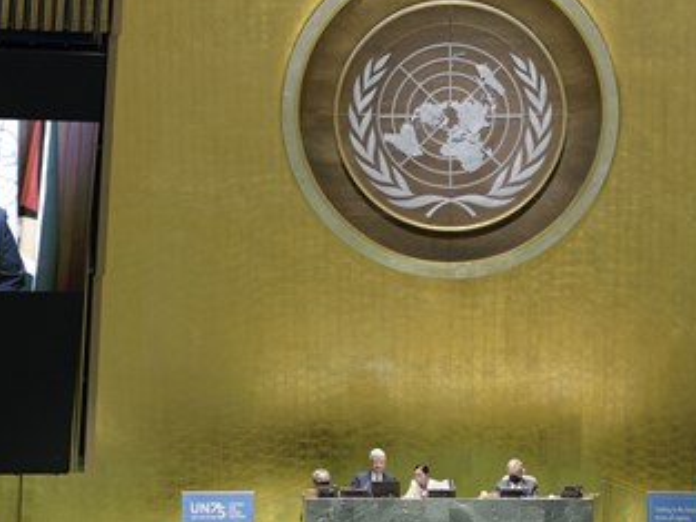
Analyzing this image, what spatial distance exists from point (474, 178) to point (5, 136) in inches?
192

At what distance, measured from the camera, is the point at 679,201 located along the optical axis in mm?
19412

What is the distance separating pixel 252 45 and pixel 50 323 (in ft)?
12.8

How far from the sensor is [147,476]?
63.4ft

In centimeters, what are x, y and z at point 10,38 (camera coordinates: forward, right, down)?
(1903, -334, -219)

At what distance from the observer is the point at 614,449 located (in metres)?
19.2

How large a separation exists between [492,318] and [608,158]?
2.05 m

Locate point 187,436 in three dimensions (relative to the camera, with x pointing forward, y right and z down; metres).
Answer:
(19.41, -1.64, 1.80)

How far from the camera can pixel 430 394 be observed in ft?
64.1

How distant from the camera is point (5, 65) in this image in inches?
716

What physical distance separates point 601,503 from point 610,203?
122 inches

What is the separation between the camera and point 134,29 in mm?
19707

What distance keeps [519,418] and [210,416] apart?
3178 millimetres

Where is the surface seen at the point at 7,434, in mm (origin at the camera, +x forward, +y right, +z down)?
(17523, -3120, 1595)

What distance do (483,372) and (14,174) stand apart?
203 inches

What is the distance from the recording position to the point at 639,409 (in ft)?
63.3

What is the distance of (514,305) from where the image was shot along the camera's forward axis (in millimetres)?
19557

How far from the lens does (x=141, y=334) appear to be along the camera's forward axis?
19489 mm
